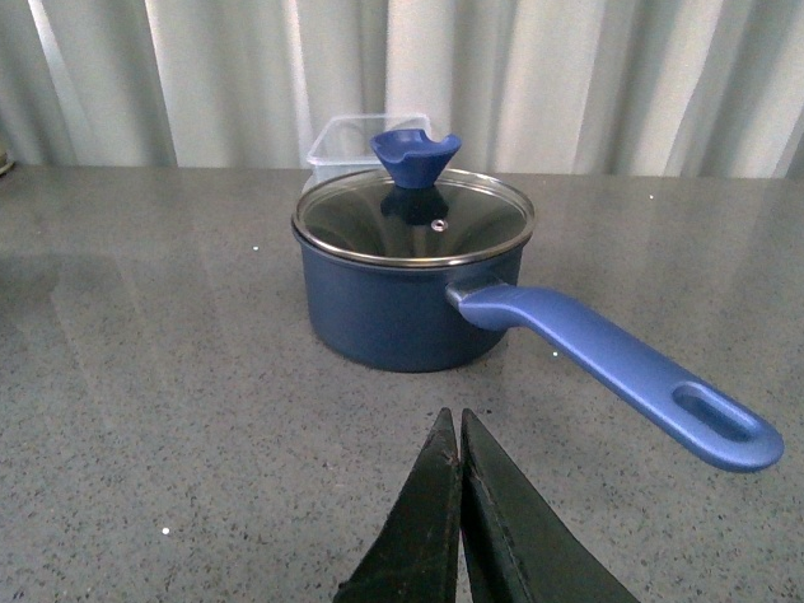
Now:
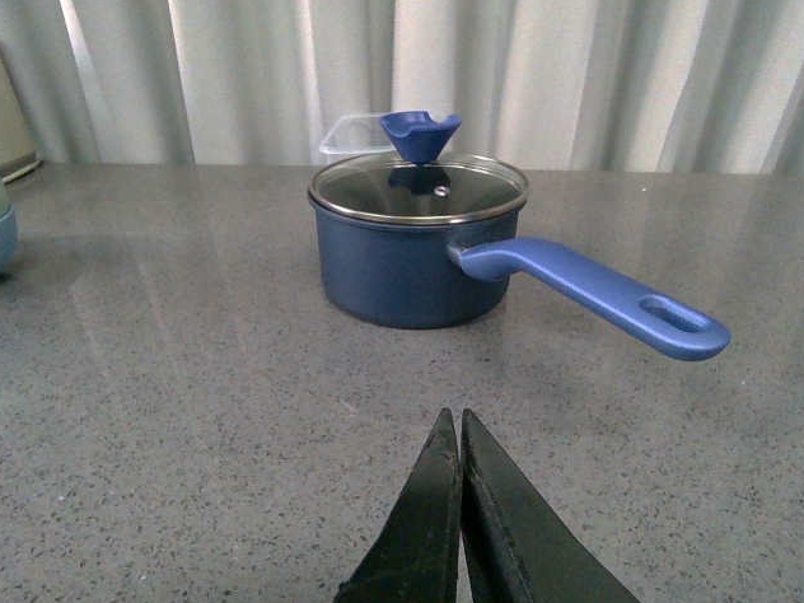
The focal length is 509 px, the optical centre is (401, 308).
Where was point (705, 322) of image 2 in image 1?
[752, 424]
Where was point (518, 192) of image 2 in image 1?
[523, 220]
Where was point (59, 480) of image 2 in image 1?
[4, 576]
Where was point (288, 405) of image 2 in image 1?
[269, 472]
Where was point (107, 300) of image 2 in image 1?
[75, 336]
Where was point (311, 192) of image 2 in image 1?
[295, 222]
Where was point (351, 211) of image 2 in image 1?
[339, 250]
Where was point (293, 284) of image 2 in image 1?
[278, 315]
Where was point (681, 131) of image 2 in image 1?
[690, 133]
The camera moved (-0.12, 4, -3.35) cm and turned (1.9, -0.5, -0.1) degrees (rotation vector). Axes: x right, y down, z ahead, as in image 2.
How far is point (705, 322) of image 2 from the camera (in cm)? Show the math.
Match in image 1: (752, 424)
Lens distortion: small
With the camera's turn undone = (752, 424) rotated by (-1.9, 0.5, 0.1) degrees = (761, 443)
Shift in y = 443 − 322 = 121 px
Pixels from centre = 443 − 308 = 135 px
Depth = (focal length × move down − pixels from centre × move ahead) / shift = (509 × 4 − 135 × (-3.35)) / 121 = (2036 − (-452.25)) / 121 = 2488.25 / 121 = 20.6 cm
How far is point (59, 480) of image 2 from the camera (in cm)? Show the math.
Match in image 1: (4, 576)
Lens distortion: small
With the camera's turn undone = (4, 576) rotated by (-1.9, 0.5, 0.1) degrees = (3, 595)
Shift in y = 595 − 480 = 115 px
Pixels from centre = 595 − 308 = 287 px
Depth = (focal length × move down − pixels from centre × move ahead) / shift = (509 × 4 − 287 × (-3.35)) / 115 = (2036 − (-961.45)) / 115 = 2997.45 / 115 = 26.1 cm
